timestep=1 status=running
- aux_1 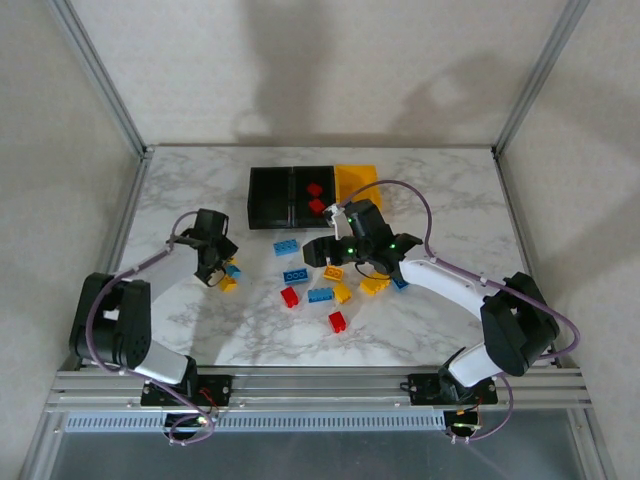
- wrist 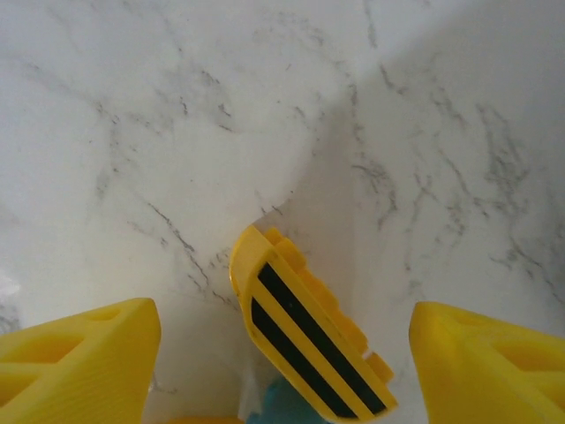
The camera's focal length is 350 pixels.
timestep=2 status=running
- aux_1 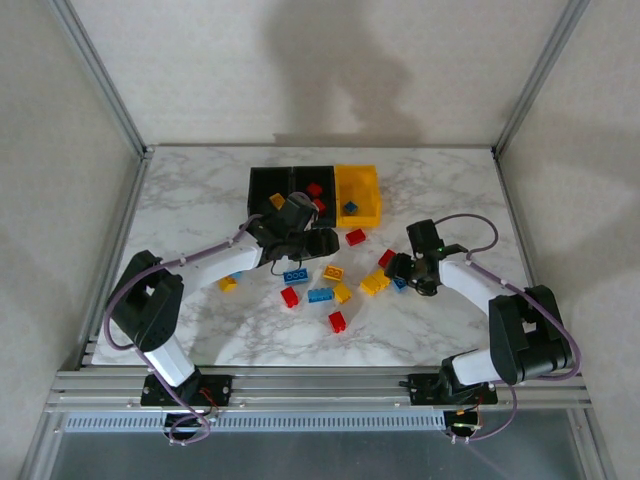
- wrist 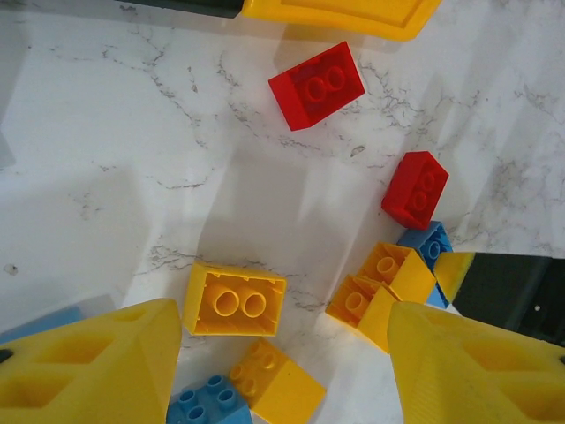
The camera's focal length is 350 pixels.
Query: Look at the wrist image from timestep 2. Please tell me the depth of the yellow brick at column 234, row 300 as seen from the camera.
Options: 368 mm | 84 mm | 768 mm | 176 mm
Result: 176 mm
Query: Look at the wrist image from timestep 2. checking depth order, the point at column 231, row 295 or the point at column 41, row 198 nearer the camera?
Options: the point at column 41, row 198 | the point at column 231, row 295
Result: the point at column 41, row 198
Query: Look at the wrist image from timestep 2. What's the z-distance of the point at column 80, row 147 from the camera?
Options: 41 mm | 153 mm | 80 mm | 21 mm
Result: 153 mm
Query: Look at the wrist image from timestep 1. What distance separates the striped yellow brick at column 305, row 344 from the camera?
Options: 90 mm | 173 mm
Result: 90 mm
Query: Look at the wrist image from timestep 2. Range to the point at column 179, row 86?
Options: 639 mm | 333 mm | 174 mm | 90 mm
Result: 174 mm
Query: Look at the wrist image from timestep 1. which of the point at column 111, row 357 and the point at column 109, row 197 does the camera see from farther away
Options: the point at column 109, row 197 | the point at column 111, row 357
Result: the point at column 109, row 197
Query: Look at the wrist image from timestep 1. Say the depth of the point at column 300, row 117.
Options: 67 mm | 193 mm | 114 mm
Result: 114 mm
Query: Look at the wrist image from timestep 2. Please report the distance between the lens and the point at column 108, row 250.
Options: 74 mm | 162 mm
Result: 162 mm
